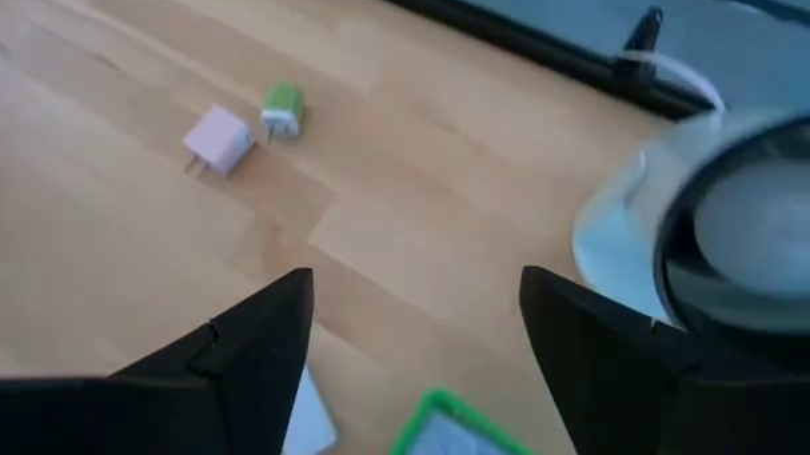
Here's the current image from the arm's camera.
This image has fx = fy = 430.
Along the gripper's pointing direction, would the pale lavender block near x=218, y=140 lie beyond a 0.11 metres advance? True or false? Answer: True
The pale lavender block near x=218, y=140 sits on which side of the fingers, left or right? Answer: Left
